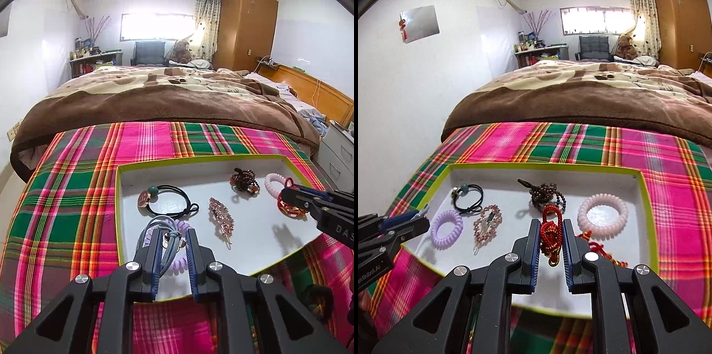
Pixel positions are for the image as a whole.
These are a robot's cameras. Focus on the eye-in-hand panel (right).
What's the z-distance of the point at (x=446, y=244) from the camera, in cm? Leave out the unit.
17.3
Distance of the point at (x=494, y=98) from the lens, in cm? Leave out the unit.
72.1
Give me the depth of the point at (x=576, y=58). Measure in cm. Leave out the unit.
196.3
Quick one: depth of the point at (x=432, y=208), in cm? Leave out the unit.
21.5
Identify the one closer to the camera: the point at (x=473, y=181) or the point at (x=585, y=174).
point at (x=585, y=174)
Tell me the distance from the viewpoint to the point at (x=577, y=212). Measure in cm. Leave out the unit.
17.6
